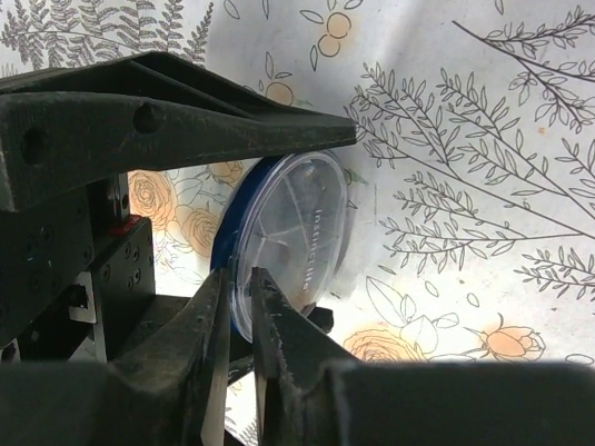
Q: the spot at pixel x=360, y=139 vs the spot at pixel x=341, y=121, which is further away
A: spot at pixel x=360, y=139
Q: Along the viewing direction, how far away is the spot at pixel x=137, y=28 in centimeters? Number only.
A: 22.2
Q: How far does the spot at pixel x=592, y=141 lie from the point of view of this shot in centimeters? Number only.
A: 16.0
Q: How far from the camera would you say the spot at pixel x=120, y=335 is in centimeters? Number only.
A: 17.8
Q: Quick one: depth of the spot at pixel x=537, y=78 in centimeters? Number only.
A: 16.1
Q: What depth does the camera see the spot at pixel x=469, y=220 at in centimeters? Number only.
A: 18.4
